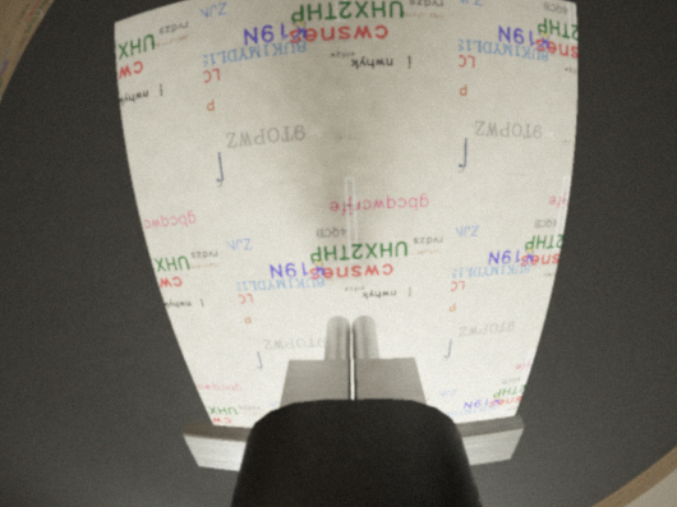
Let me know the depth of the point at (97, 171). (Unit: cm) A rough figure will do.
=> 15 centimetres
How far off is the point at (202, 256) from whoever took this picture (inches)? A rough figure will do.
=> 6 inches
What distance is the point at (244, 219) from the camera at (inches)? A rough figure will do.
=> 6 inches
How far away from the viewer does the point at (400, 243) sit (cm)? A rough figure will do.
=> 16 centimetres
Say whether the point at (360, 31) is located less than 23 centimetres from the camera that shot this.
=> yes
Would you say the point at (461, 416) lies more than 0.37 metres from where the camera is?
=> no
